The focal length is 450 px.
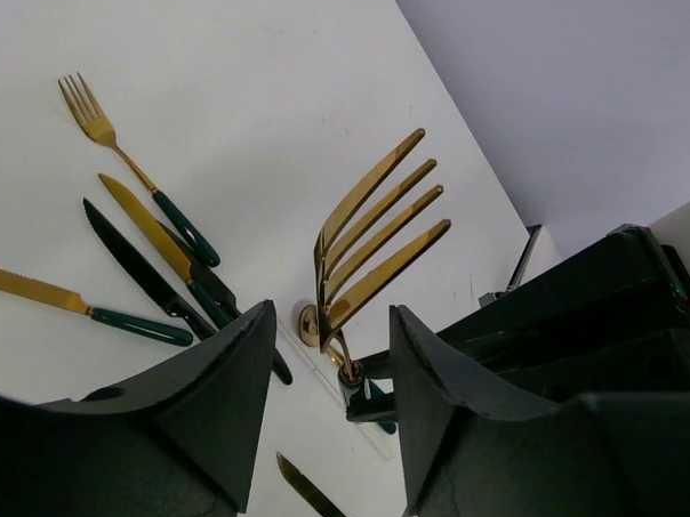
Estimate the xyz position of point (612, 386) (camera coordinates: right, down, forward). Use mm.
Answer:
(88, 42, 144)

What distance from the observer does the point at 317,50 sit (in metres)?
0.561

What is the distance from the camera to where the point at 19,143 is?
33.6 centimetres

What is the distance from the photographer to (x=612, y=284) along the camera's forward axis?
0.497 ft

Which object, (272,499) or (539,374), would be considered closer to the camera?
(539,374)

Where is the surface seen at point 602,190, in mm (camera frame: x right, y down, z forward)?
(444, -118, 761)

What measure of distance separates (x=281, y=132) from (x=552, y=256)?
2.029ft

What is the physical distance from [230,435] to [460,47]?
0.774m

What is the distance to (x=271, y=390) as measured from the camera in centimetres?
43.5

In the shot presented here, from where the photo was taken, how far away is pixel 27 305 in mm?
321

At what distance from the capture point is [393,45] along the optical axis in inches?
26.33

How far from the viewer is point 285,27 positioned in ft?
1.749

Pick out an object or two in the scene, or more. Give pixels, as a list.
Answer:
- fork (372, 244)

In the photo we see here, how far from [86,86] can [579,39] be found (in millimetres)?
640

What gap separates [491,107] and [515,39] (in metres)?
0.117

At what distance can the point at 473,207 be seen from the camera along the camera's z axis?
0.729m

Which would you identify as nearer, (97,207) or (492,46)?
(97,207)

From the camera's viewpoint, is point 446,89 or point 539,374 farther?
point 446,89
